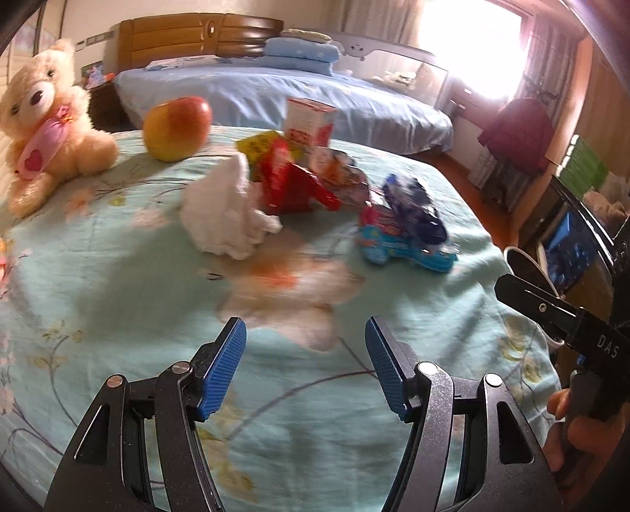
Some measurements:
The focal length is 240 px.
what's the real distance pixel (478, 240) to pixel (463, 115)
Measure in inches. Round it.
100 in
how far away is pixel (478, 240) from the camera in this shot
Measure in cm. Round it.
25 cm
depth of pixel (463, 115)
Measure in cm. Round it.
176 cm
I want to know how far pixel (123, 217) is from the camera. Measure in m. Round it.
0.18 m
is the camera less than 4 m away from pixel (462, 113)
yes
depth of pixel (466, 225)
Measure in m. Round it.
0.27 m
